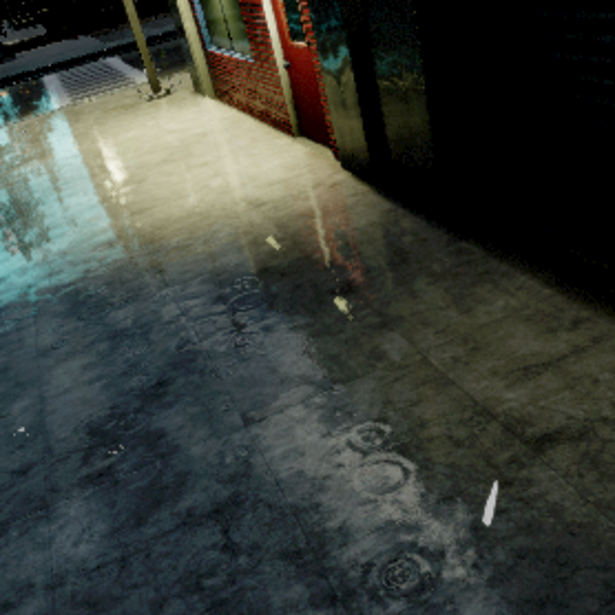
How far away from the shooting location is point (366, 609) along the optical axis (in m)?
3.03

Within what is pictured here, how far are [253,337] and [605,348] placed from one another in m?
2.47

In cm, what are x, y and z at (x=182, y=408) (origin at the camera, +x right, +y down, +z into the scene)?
(-84, 68, 474)

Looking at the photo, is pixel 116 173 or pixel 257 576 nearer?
pixel 257 576

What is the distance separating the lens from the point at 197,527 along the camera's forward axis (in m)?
3.71

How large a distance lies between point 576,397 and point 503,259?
183 centimetres

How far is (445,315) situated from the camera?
5022mm

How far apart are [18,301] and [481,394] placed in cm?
489

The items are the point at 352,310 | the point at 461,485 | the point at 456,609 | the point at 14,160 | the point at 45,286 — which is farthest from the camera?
the point at 14,160

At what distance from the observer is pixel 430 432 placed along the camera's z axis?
13.0 ft

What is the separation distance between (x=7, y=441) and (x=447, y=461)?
3032 mm

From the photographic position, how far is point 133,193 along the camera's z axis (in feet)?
31.2

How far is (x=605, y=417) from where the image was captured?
148 inches

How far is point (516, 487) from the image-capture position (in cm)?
345

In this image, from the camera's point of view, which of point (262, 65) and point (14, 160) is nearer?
point (262, 65)

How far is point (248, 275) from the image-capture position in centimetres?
638

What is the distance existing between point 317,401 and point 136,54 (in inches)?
991

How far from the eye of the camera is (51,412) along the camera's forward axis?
16.6ft

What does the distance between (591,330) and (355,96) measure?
390 centimetres

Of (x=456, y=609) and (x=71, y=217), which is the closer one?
(x=456, y=609)

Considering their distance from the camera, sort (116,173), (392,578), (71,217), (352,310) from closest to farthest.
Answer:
1. (392,578)
2. (352,310)
3. (71,217)
4. (116,173)

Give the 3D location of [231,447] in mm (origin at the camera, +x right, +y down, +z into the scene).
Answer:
(-456, 852, 4241)

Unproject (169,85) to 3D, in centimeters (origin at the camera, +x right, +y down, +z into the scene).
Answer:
(-323, -519, 1684)
